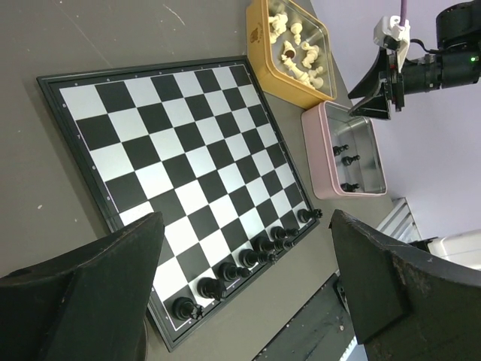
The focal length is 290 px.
Which sideways direction should the gripper take to stay clear of the black chessman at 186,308?
A) left B) right
Answer: B
Moving the board at 179,139 horizontally to reach the black pawn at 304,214: right or left?
A) left B) right
Answer: B
The black chessman is fixed in place. Closer to the camera or farther from it: which way does the black pawn have to go to reach it?
A) farther B) closer
Answer: B
